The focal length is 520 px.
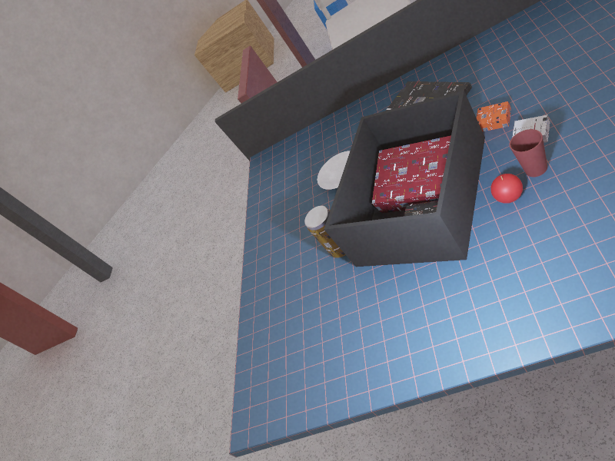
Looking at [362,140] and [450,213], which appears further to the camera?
[362,140]

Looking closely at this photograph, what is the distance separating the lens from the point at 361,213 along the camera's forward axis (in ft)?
4.640

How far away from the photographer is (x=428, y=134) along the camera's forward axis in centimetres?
145.1

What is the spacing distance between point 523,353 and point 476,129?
0.616m

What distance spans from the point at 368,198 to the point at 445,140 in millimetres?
259

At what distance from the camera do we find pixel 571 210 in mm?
1138

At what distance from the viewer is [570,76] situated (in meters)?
1.382

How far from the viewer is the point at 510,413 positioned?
1585 millimetres

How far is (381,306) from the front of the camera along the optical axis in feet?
4.128

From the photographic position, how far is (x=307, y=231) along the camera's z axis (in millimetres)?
1583

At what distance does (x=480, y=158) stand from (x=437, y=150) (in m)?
0.116

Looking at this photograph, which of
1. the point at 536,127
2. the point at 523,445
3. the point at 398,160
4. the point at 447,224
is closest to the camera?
the point at 447,224

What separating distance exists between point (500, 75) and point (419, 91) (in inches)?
9.87

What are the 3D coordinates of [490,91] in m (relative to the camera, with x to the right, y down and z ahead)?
(0.535, -0.405, 1.515)

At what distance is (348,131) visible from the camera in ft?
5.861

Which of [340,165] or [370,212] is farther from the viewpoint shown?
[340,165]

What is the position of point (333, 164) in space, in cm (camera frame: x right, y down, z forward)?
(8.4, -21.6, 170.3)
